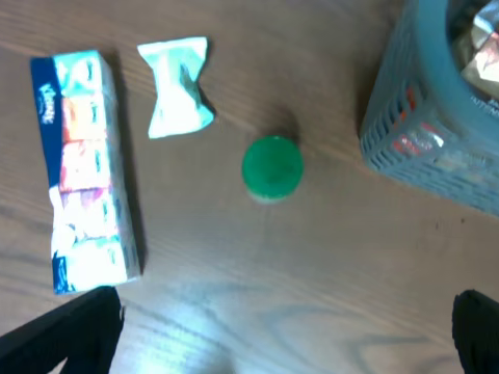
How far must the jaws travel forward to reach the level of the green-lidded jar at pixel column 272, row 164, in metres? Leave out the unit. 0.263
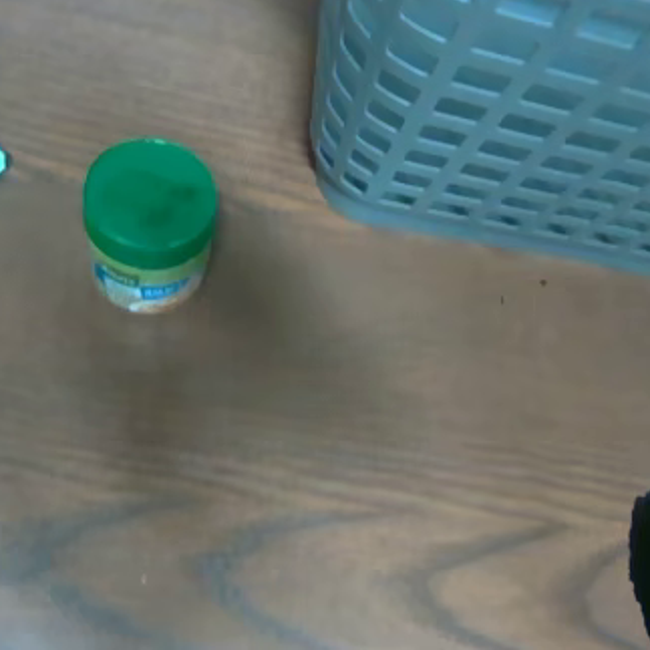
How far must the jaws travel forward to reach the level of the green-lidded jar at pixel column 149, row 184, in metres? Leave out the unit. 0.245
